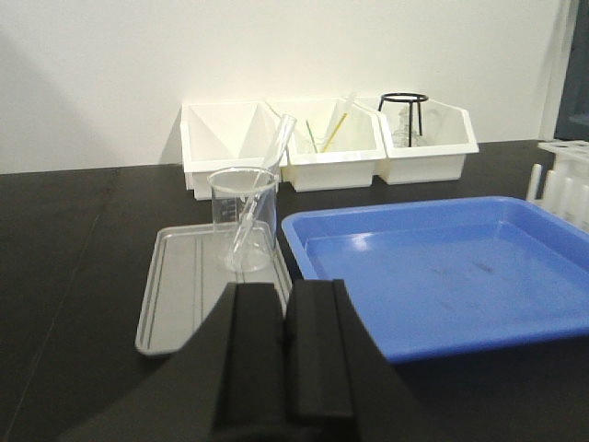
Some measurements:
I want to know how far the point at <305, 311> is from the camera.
It's 10.1 cm away.
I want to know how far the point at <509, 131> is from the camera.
It's 100.9 cm away.
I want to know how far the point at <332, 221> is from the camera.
It's 56.4 cm away.
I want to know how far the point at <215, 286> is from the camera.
It's 46.7 cm away.
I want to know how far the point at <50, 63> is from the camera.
It's 77.4 cm away.
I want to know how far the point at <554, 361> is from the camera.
It's 36.9 cm away.
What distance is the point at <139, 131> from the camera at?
It's roughly 84.4 cm from the lens.
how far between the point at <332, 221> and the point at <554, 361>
I'd say 27.2 cm.
